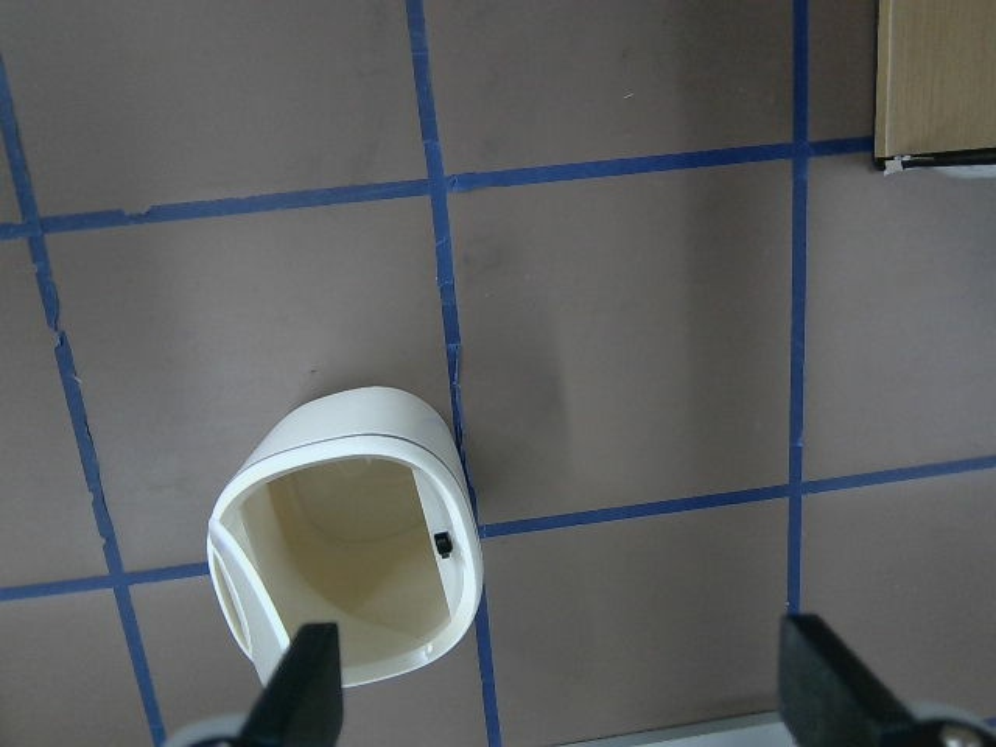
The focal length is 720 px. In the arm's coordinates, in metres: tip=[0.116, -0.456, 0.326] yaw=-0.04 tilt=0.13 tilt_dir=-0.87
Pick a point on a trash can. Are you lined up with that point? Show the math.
Trash can: at (344, 525)
Where the gripper would land: (477, 370)
Offset right in the picture ~ -0.092 m
Offset up in the picture ~ -0.103 m
Picture right, in the arm's axes = (cos(yaw), sin(yaw)) = (cos(-0.04), sin(-0.04)) = (0.999, -0.040)
Picture up, in the arm's axes = (-sin(yaw), cos(yaw)) = (0.040, 0.999)
Move = offset right * picture right + offset up * picture up = -0.092 * (0.999, -0.040) + (-0.103) * (0.040, 0.999) = (-0.096, -0.099) m
Goal = tip + move = (0.116, -0.456) + (-0.096, -0.099) = (0.020, -0.555) m
Distance to move = sqrt((-0.096)**2 + (-0.099)**2) = 0.138 m
Lined up (within 0.02 m)? 0.138 >= 0.02, so no
